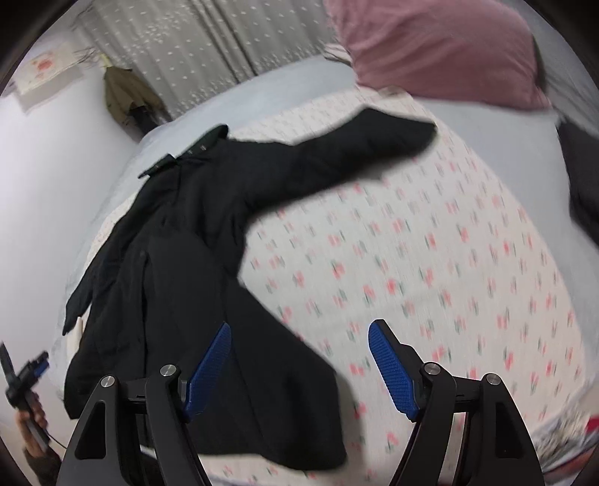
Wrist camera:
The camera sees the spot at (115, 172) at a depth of 1.521 meters.
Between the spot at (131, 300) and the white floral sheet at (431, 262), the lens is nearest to the white floral sheet at (431, 262).
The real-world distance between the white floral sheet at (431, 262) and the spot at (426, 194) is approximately 0.112 meters.
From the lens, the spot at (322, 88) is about 0.603 meters away.
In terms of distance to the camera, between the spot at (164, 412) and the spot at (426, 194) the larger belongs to the spot at (426, 194).
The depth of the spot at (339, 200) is 0.332 meters.
